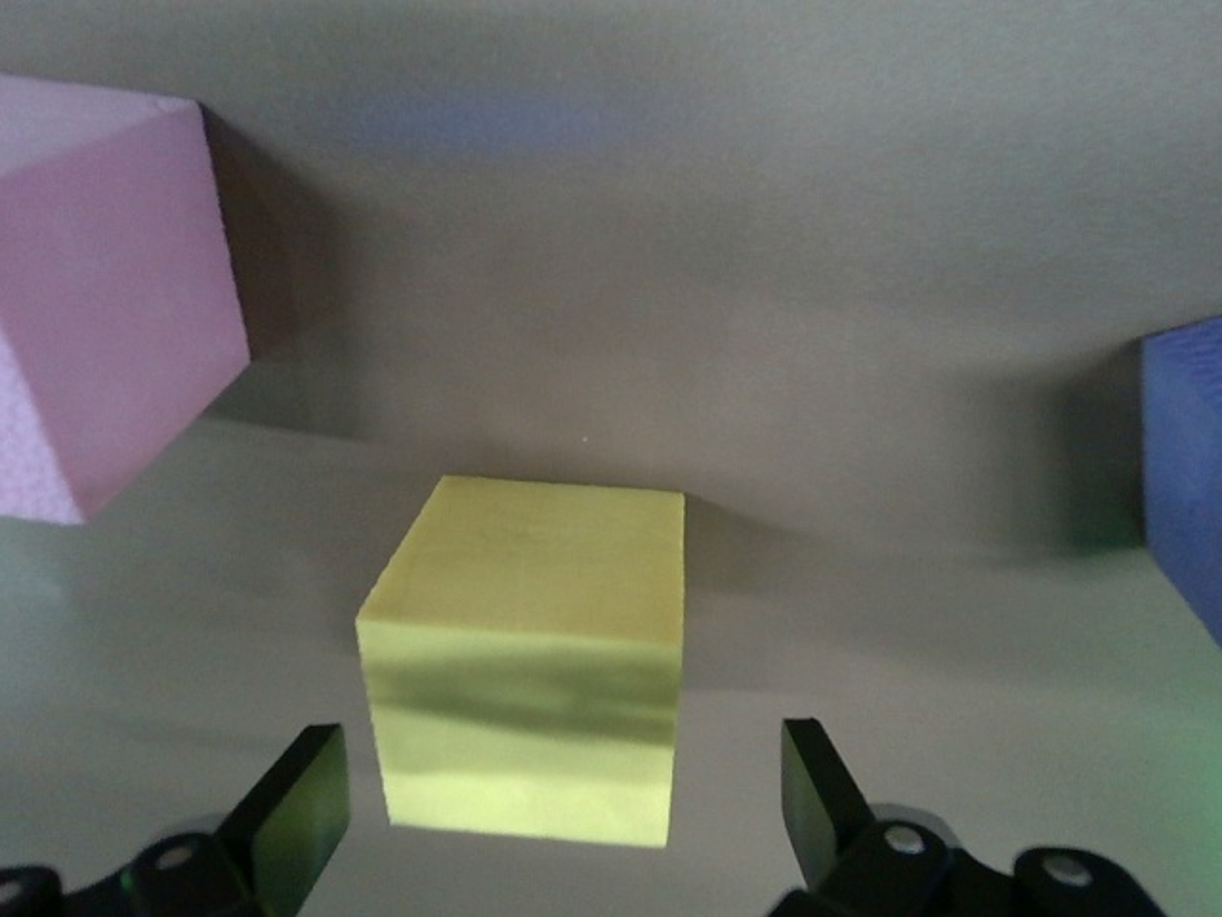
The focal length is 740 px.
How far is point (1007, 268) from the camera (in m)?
0.147
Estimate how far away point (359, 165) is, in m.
0.149
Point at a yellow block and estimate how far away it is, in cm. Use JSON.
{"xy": [526, 660], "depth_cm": 14.0}
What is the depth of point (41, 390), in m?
0.116
